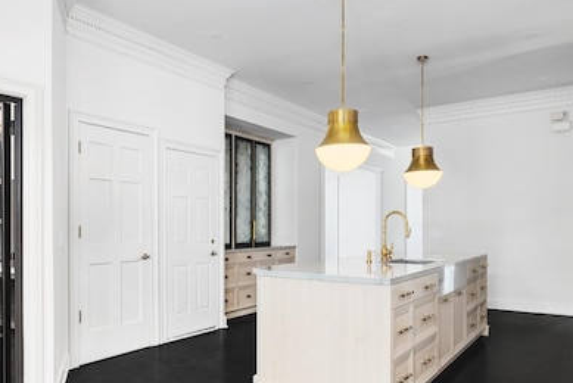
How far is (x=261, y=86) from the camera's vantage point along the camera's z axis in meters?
6.15

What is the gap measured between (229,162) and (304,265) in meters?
3.22

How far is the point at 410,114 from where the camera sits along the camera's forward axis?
7837 mm

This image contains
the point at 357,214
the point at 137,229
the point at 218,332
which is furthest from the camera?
the point at 357,214

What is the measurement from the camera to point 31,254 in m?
2.68

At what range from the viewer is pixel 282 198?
23.5 feet

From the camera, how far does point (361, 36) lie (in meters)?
4.61

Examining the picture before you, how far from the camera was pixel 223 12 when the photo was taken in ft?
13.2

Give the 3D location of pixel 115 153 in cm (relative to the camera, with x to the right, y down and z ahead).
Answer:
(-152, -33, 414)

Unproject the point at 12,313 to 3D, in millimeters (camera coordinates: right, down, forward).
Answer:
(-1637, 725, 2654)

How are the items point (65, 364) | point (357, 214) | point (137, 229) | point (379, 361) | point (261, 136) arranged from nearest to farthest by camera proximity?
point (379, 361) < point (65, 364) < point (137, 229) < point (261, 136) < point (357, 214)

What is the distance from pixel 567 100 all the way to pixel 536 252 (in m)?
1.99

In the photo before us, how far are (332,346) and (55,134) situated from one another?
222 cm

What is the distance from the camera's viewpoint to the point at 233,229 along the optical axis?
6411 mm

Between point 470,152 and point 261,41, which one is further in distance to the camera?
point 470,152

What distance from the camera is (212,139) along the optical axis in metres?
5.28

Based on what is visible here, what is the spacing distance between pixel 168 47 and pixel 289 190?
308 centimetres

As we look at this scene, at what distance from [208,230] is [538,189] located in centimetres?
450

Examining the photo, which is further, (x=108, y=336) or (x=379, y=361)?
(x=108, y=336)

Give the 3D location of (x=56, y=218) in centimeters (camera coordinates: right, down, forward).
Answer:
(-155, 18, 307)

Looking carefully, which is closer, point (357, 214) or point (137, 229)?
point (137, 229)

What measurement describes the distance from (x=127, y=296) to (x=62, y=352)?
3.14 ft

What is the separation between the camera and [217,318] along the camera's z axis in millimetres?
5252
